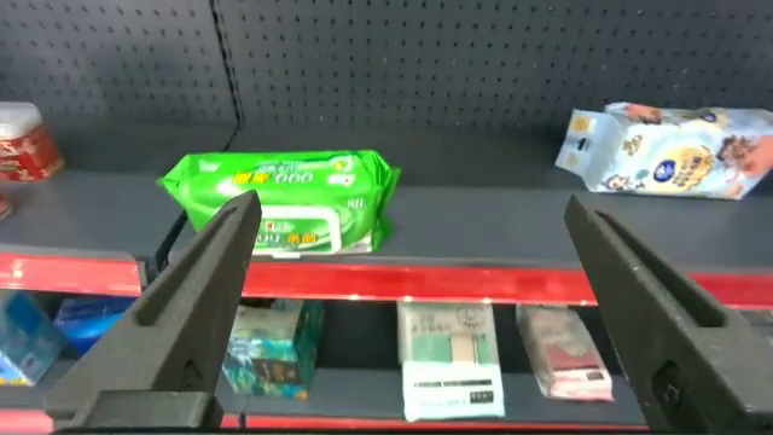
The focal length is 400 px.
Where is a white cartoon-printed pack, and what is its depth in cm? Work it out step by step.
Position in the image: (670, 152)
Edge pixels: (662, 195), (666, 108)
Apparent size = sqrt((666 - 662)^2 + (195 - 108)^2) = 87 px
Real size ≈ 10.7 cm
Distance from the camera = focal length * real size / apparent size = 400 * 10.7 / 87 = 49.2 cm
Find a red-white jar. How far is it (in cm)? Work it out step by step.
Position in the image: (18, 143)
Edge pixels: (31, 104), (31, 180)
Apparent size = 180 - 104 = 76 px
Real size ≈ 9.5 cm
Distance from the camera = focal length * real size / apparent size = 400 * 9.5 / 76 = 50.0 cm
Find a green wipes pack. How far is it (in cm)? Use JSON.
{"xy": [280, 198], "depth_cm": 36.4}
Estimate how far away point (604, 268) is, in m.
0.107
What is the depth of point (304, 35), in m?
0.580
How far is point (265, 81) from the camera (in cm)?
61.7
